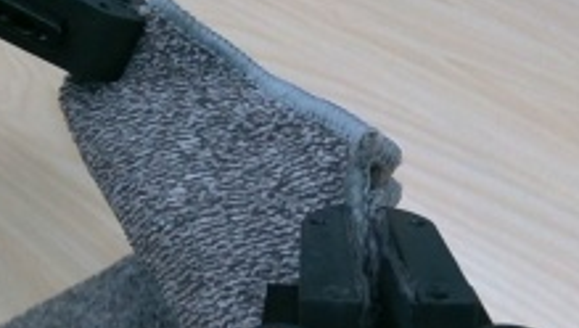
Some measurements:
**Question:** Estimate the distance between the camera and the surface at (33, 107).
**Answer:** About 321 millimetres.

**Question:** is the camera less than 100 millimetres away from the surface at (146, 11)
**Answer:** No.

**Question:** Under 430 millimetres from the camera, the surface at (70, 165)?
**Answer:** Yes.

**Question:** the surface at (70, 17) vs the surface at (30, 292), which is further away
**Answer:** The surface at (30, 292).

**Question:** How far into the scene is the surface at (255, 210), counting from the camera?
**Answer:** About 111 millimetres.

